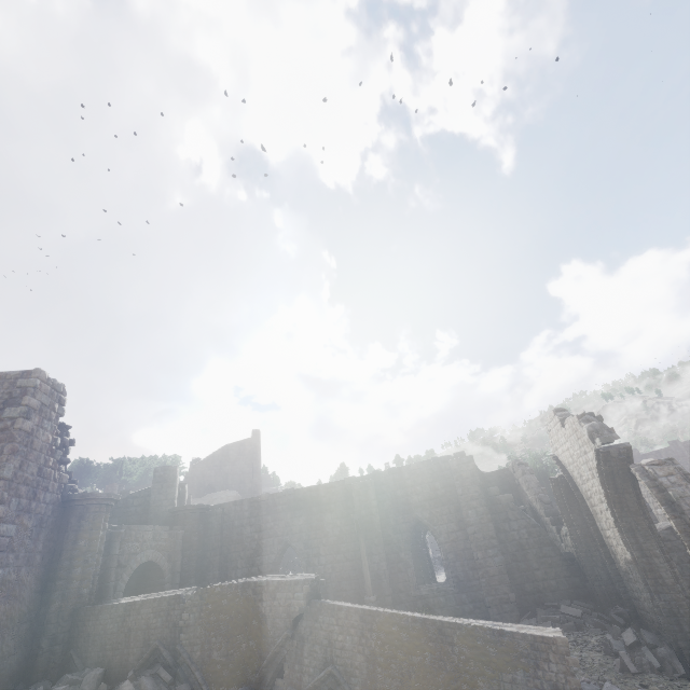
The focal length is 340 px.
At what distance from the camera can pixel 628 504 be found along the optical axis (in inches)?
416

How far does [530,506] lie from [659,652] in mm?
14081

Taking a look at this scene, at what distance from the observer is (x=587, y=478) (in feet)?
41.3

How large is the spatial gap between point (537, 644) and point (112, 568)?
16341mm

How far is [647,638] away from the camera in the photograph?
10.1m

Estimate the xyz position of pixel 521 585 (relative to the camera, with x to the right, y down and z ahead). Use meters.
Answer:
(8.11, 11.08, 15.87)

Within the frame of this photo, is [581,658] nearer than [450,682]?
No

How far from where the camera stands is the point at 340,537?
18.8 m

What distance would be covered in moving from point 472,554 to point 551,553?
351 cm

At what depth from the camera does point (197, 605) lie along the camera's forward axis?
10781 millimetres

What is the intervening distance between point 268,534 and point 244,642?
1052cm

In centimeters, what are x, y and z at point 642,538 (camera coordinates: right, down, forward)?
(886, 578, 1030)

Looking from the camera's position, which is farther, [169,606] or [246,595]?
[169,606]

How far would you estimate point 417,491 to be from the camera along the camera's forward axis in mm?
18859

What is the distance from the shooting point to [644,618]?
36.7 ft

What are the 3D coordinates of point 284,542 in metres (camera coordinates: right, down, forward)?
(-3.44, 11.16, 19.47)

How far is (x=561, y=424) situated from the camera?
13664mm

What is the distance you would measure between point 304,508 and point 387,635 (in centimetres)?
1216

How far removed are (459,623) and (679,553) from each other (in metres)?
13.7

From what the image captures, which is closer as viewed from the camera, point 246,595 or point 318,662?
point 318,662

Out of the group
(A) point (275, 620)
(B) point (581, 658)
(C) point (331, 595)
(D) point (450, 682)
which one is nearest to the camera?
(D) point (450, 682)

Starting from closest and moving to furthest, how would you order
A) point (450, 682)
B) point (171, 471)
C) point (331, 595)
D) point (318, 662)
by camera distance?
point (450, 682)
point (318, 662)
point (331, 595)
point (171, 471)

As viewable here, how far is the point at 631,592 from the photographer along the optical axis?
11602mm
